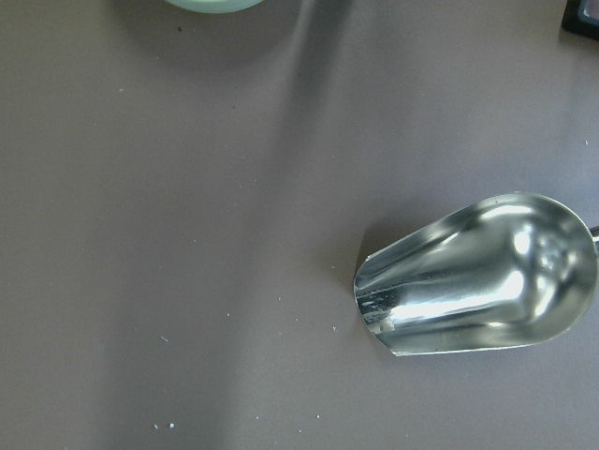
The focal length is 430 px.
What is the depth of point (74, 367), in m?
0.298
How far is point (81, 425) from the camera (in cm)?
29.9
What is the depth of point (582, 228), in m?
0.273
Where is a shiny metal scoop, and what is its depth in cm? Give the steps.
Position in the image: (477, 277)
Edges: (471, 205), (483, 350)
Span in pixels = √((483 - 471)² + (350 - 205)²) = 145 px
Physical span ≈ 9.6 cm
Distance = focal length · physical span / span in pixels = 430 · 9.6 / 145 = 28.5 cm
